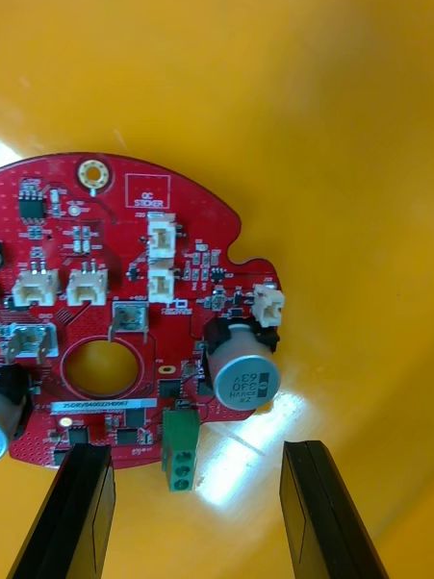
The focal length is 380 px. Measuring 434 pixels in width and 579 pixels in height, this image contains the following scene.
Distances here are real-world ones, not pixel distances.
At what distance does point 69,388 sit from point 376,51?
0.12 metres

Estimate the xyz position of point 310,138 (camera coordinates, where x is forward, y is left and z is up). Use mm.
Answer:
(99, -25, 40)

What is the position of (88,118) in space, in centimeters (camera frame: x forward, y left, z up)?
(8.9, 3.1, 4.1)

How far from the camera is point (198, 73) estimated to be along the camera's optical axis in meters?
0.09

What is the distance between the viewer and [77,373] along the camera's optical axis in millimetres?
99

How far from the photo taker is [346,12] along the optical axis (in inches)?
3.62

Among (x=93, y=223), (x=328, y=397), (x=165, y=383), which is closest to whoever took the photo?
(x=93, y=223)

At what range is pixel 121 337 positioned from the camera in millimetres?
95

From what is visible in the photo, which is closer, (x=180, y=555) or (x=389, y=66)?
(x=389, y=66)

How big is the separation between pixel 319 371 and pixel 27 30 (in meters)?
0.12

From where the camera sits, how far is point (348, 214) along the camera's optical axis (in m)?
0.11

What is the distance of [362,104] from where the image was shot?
0.10 metres

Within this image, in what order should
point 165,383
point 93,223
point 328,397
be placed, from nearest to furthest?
point 93,223 < point 165,383 < point 328,397

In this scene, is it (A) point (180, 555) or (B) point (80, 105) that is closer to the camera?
(B) point (80, 105)

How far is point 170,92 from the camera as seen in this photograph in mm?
90

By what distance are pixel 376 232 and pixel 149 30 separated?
80 mm

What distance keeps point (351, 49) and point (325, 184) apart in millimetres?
34

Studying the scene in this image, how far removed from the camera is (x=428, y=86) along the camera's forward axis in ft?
0.33

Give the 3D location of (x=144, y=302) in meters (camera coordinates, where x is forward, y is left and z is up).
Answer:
(0.092, 0.018, -0.003)

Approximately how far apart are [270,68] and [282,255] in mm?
48

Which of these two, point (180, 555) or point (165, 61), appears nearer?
point (165, 61)

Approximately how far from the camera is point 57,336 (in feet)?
0.30
